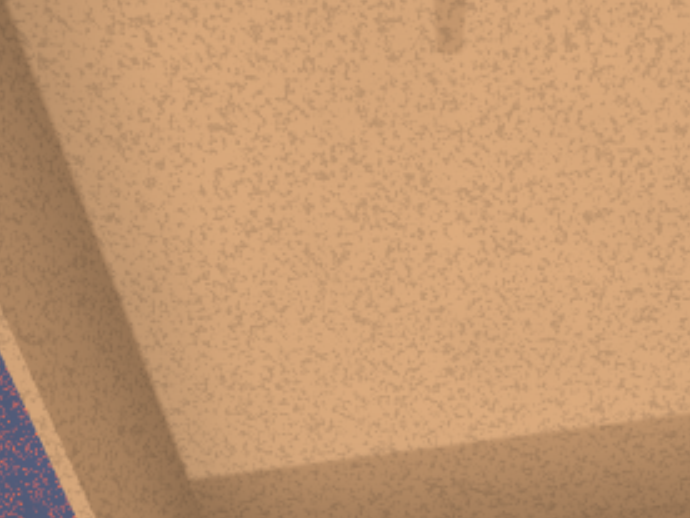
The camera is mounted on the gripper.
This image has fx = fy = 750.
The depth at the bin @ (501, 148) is 21.7 centimetres.
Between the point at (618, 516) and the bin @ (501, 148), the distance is 13.4 centimetres.
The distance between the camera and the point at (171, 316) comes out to 25.9 centimetres.
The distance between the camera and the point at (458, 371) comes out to 24.2 centimetres.
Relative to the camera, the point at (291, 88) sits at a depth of 22.6 centimetres.
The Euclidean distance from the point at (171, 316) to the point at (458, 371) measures 9.3 centimetres.
